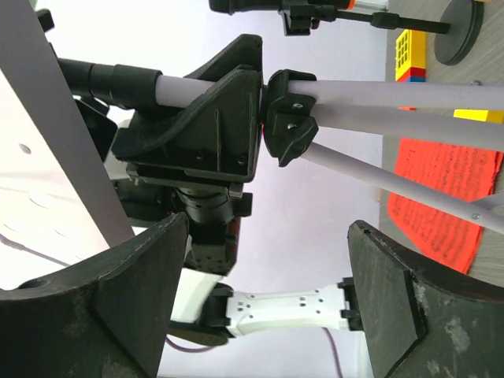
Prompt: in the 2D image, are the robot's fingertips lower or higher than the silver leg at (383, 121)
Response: The robot's fingertips are lower in the 2D image.

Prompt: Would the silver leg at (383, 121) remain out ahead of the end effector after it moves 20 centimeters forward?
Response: no

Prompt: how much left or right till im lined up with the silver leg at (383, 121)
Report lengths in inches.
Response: 2.8 inches right, approximately.

